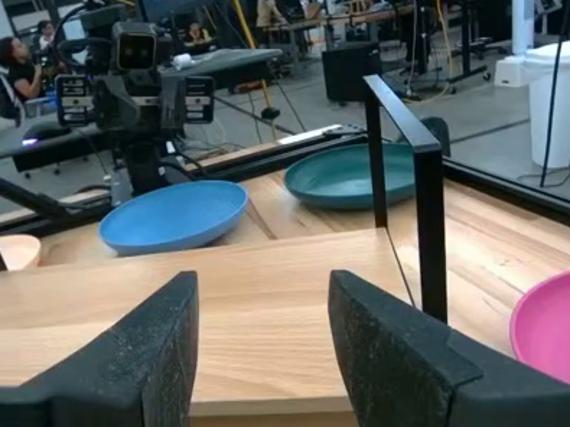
I'd like the distance from the camera to the surface at (344, 398). Roughly is fine. Answer in a sentence.
Answer:
Judging by eye, the surface at (344, 398) is 26 cm from the camera.
For this image, determine the depth of the surface at (280, 39). Roughly is fine. Answer in a sentence.
Answer:
The distance from the camera to the surface at (280, 39) is 452 cm.
please estimate depth for the surface at (329, 346)
Roughly is fine. Tell me briefly.
Answer:
The camera depth at the surface at (329, 346) is 30 cm.
Is the surface at (422, 129) located more distant from the camera compared to the surface at (23, 214)?
Answer:
no
